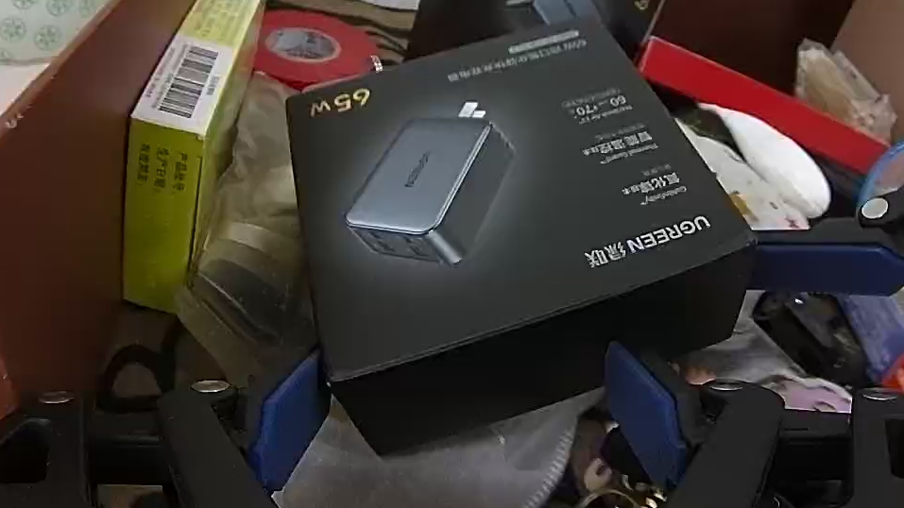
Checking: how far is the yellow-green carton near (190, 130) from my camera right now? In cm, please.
16.1 cm
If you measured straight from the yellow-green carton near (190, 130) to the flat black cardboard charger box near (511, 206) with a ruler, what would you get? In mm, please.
79 mm
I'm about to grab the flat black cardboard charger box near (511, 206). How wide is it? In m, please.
0.096 m
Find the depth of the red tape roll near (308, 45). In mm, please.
325 mm
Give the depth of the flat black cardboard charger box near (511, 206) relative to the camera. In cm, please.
16.1 cm
